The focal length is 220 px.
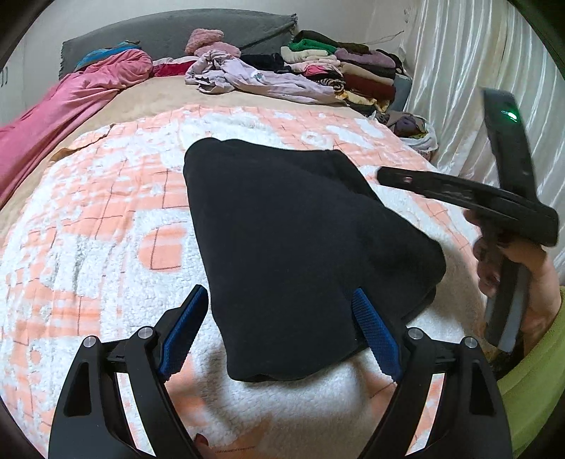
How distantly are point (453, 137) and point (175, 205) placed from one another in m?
1.643

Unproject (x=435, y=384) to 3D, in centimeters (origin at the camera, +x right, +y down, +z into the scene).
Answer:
(14.1, 13.8, 12.1)

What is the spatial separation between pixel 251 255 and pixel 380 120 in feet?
5.287

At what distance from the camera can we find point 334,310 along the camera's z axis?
0.113 m

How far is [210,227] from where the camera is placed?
14.6cm

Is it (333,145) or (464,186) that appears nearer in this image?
(464,186)

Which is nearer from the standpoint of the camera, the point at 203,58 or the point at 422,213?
the point at 422,213

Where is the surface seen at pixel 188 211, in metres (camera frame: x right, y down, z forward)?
(-0.098, -0.022, 0.216)

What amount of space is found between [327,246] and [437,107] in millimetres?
1872

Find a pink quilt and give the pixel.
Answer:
[60,106]

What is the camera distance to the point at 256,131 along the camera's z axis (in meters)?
0.389

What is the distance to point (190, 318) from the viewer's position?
0.088 m

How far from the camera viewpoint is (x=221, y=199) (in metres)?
0.156

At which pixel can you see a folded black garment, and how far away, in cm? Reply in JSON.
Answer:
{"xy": [300, 233], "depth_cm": 13.8}

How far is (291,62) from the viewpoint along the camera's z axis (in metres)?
1.345

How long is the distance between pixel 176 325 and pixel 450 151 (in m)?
1.664

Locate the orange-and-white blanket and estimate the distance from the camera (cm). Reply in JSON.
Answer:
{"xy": [106, 226], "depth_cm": 17.9}

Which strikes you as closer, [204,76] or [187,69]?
[204,76]

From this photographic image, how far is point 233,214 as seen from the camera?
14.7 cm

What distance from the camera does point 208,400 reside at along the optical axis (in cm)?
10.3
